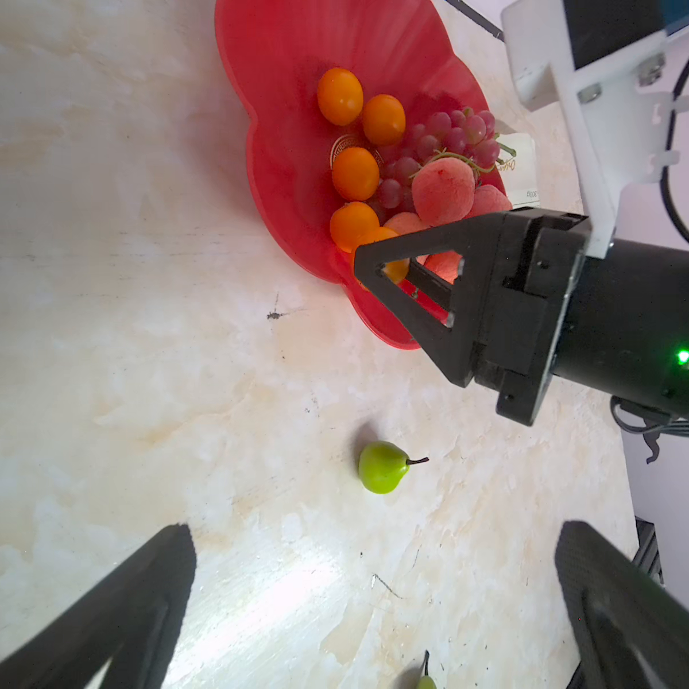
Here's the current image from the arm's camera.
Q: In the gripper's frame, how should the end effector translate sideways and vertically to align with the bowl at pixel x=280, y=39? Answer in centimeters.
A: Left 5.1 centimeters, up 12.8 centimeters
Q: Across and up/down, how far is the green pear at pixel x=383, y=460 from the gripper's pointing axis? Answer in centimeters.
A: Right 1.0 centimeters, down 9.4 centimeters
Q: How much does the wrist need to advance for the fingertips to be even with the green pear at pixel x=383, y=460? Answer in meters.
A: 0.125 meters
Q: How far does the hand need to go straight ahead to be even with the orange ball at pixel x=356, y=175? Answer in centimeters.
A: 20.7 centimeters
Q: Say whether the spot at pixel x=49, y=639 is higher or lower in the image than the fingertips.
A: Lower
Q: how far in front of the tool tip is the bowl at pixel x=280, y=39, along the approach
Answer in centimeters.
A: 21.3 centimeters
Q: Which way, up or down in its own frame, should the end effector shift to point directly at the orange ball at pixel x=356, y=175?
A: Up
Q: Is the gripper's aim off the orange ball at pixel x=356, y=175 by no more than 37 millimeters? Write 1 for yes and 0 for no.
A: 0
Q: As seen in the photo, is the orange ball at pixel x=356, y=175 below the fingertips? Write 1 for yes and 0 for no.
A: 0
